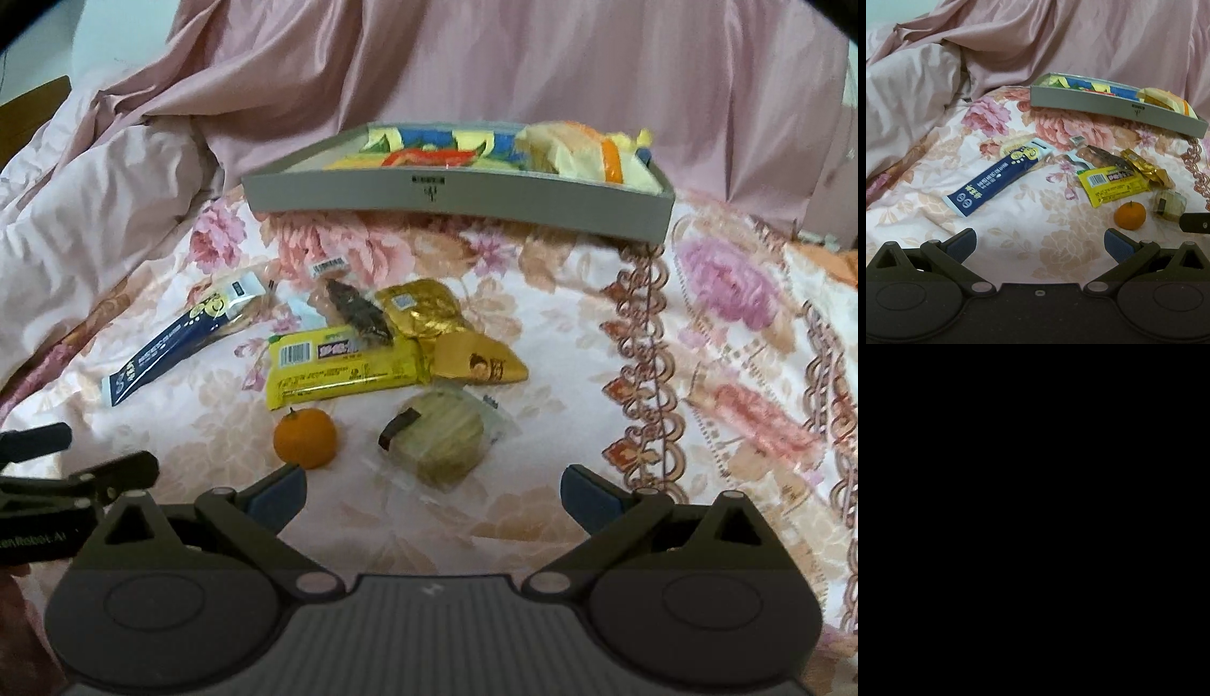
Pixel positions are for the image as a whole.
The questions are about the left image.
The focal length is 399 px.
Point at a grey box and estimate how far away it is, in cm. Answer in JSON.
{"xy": [461, 199], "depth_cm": 25.2}
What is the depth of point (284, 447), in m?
0.201
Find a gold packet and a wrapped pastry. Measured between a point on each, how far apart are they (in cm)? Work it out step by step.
Gold packet: pixel (429, 311), depth ≈ 26.1 cm
Wrapped pastry: pixel (444, 439), depth ≈ 19.9 cm
Gap across the image ≈ 7.5 cm
Depth gap = 26.1 - 19.9 = 6.2 cm
Total distance = √(gap across the image² + depth gap²) = √(7.5² + 6.2²) = 9.7 cm
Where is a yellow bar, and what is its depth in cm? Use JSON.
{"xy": [343, 369], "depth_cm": 24.8}
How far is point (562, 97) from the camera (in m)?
0.441
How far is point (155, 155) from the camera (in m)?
0.348
